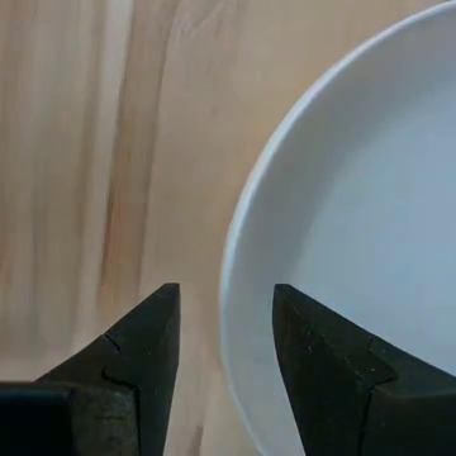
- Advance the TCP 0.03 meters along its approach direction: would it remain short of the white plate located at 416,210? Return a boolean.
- True
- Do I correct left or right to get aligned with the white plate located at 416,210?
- Right
